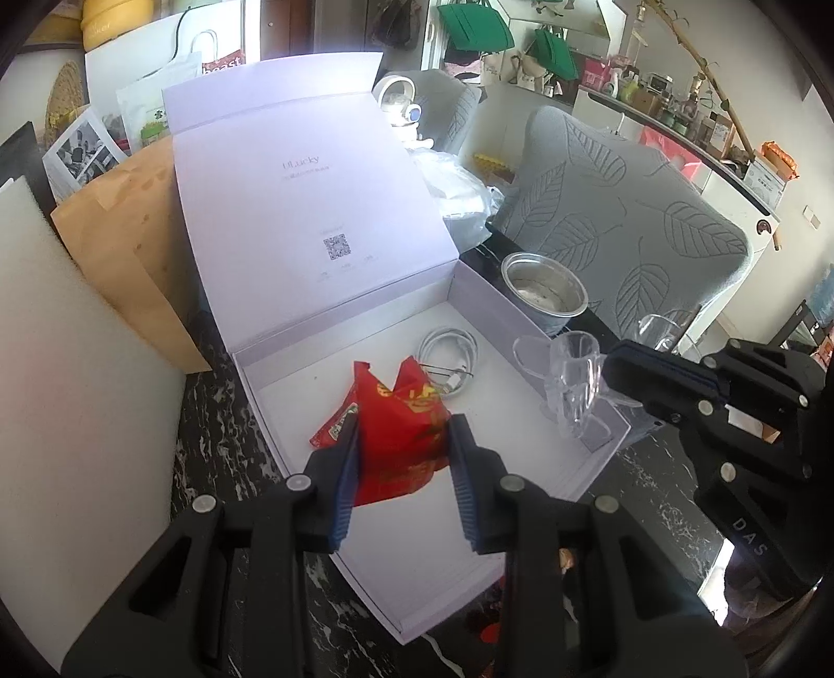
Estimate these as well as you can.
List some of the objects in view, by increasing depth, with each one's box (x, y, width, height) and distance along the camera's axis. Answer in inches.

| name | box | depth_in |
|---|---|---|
| white cardboard box | [165, 53, 463, 590] | 9.7 |
| coiled white cable | [414, 326, 64, 73] | 10.5 |
| white plastic bag | [410, 149, 82, 104] | 12.4 |
| round metal bowl | [501, 252, 87, 82] | 13.9 |
| gray upholstered chair | [494, 107, 258, 229] | 15.5 |
| gray upholstered chair | [392, 69, 88, 85] | 19.1 |

